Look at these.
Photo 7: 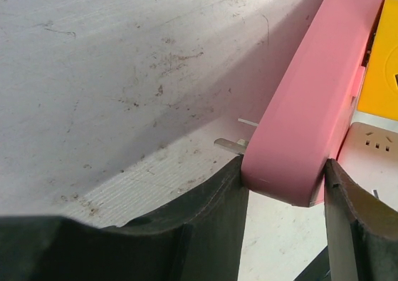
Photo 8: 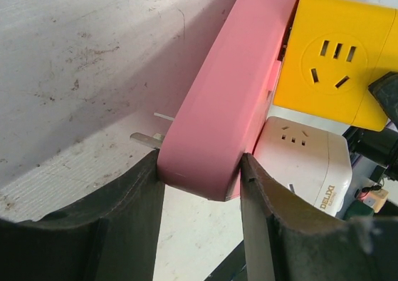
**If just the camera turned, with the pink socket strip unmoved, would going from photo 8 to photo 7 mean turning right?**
no

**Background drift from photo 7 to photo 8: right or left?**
left

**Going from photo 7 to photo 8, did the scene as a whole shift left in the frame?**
yes

